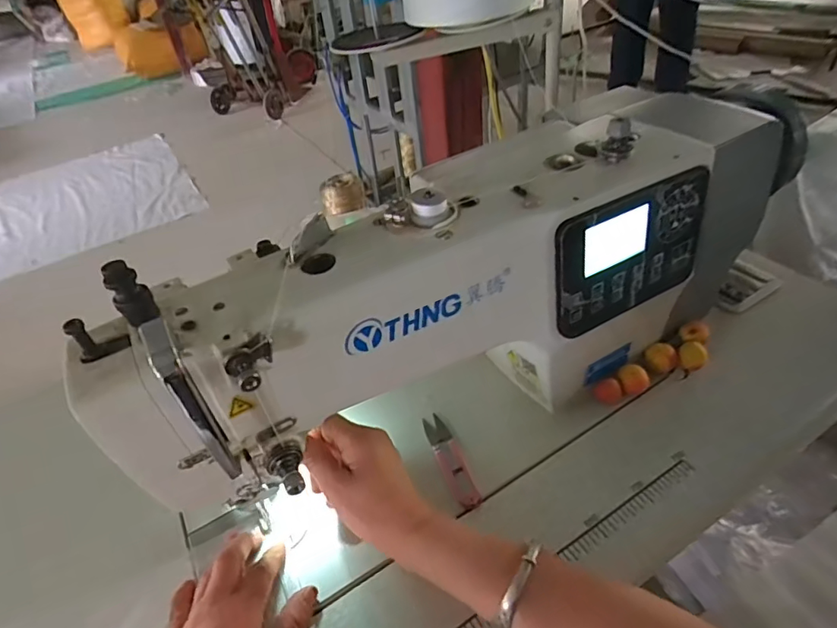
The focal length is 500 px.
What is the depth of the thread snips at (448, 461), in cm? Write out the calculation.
Endpoints: (433, 413), (474, 508)
Actual size: about 9.5 cm
Apparent size = sqrt((474 - 433)^2 + (508 - 413)^2) = 103 px
Depth = focal length * actual size / apparent size = 500 * 9.5 / 103 = 46.1 cm
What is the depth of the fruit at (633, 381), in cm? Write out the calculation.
Endpoints: (618, 378), (650, 378)
Actual size: about 3.1 cm
Apparent size = 650 - 618 = 32 px
Depth = focal length * actual size / apparent size = 500 * 3.1 / 32 = 48.4 cm
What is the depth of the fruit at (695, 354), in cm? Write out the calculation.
Endpoints: (691, 341), (691, 372)
Actual size: about 3.1 cm
Apparent size = 372 - 341 = 31 px
Depth = focal length * actual size / apparent size = 500 * 3.1 / 31 = 50.0 cm
